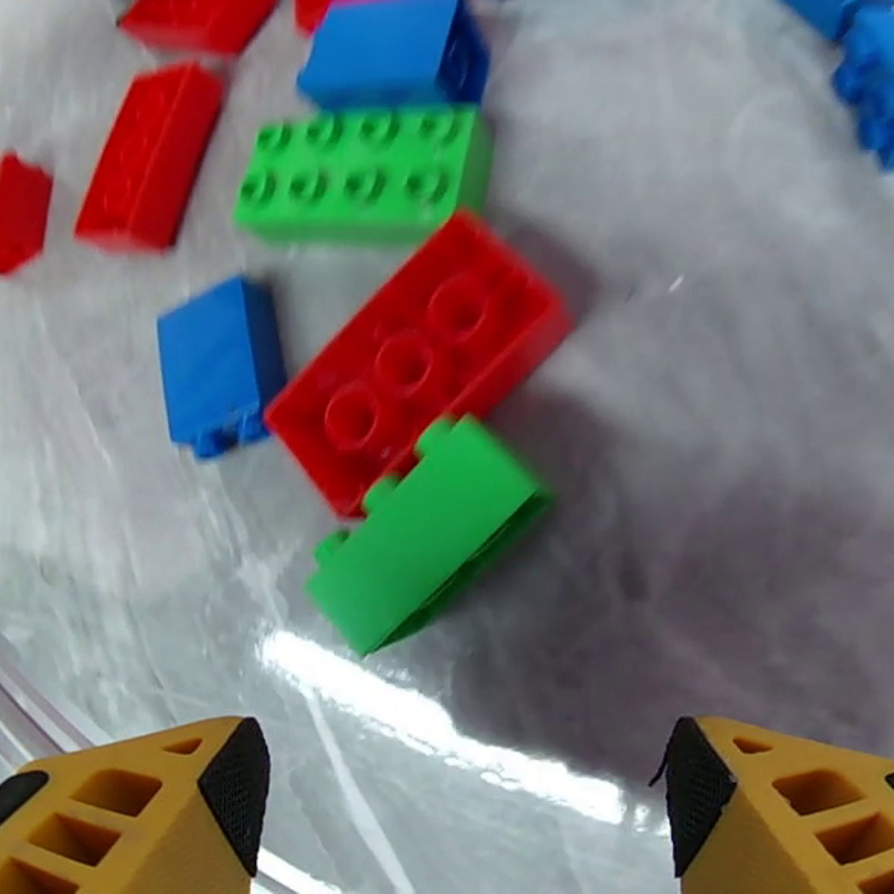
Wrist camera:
- If the gripper's shell got scuffed by the blue brick at (x=221, y=354), which side, left or right in the camera's view, would the scuff least likely be on?
- right
- Suppose the blue brick at (x=221, y=354) gets nudged to the left in the picture; would it end up more centred?
- no
